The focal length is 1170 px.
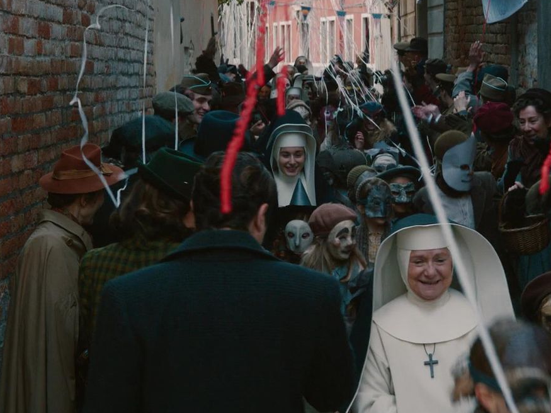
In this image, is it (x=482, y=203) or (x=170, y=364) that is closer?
(x=170, y=364)

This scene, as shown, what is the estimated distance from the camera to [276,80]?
46.7 ft

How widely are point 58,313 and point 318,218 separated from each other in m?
1.35

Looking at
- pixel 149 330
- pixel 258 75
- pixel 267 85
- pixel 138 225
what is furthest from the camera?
pixel 267 85

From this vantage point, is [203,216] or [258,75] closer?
[203,216]

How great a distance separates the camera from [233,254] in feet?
9.89

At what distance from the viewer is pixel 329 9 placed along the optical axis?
28.1 metres

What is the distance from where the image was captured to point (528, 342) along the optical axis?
318 centimetres

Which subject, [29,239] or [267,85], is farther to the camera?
[267,85]

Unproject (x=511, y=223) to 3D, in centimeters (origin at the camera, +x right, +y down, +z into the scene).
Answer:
(118, 9, 580)

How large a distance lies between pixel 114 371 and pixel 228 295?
33cm

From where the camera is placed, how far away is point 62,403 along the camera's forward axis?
4.39 m

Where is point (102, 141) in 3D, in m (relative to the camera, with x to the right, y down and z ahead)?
(-1.24, -0.47, 8.49)

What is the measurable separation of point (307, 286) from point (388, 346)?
31.7 inches

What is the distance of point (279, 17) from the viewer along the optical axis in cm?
3642

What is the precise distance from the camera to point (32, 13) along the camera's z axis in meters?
5.95

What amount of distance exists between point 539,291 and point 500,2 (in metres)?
6.62

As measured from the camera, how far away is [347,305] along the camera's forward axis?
4761 mm

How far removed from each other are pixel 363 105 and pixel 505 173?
3.83 metres

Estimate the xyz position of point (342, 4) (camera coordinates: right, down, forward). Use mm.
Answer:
(1561, -4681, 27096)

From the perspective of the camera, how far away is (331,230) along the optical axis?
515 cm

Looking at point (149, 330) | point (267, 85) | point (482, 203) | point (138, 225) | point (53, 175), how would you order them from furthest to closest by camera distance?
point (267, 85)
point (482, 203)
point (53, 175)
point (138, 225)
point (149, 330)

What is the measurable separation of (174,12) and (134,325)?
11921mm
